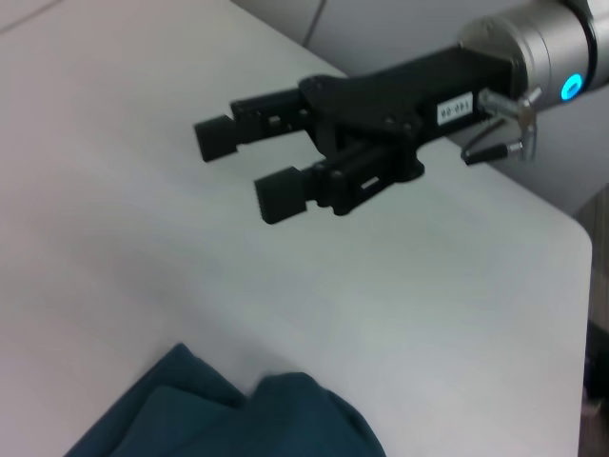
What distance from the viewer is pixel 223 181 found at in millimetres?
498

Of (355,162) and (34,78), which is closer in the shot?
(355,162)

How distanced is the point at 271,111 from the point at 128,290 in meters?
0.181

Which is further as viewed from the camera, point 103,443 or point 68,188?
point 68,188

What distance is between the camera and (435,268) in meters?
0.528

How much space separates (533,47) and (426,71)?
0.053 m

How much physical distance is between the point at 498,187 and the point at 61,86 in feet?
1.475

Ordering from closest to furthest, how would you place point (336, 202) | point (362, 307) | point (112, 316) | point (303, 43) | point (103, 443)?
point (336, 202), point (103, 443), point (112, 316), point (362, 307), point (303, 43)

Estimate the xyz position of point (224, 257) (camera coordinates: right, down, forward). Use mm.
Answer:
(-58, 20, 451)

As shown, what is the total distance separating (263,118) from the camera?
0.298 m

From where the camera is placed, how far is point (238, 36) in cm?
63.1

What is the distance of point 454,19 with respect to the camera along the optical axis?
60.7cm

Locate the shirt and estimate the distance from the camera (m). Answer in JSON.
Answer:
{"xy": [238, 418], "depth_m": 0.356}

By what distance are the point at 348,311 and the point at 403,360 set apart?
56 mm

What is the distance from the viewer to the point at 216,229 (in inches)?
18.26

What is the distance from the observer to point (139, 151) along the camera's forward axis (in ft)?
1.588

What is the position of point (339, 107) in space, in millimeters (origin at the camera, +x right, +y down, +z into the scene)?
(19, -59, 275)

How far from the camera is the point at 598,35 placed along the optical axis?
0.298 meters
